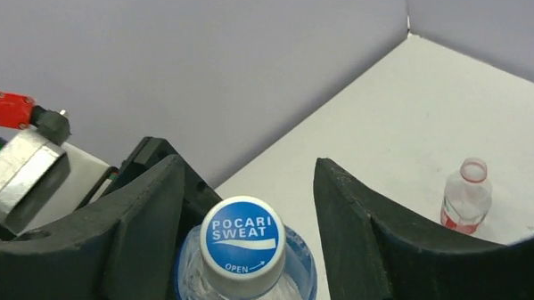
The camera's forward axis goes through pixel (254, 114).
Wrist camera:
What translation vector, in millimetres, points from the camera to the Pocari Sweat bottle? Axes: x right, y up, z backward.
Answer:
[-3, -57, -136]
